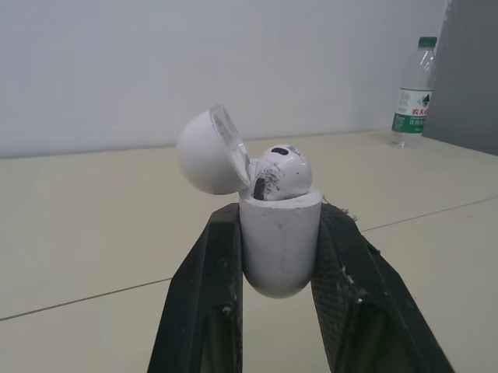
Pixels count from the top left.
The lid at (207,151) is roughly 0.7 inches across.
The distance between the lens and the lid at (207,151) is 2.7 inches.
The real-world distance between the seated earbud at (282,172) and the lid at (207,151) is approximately 0.7 inches.
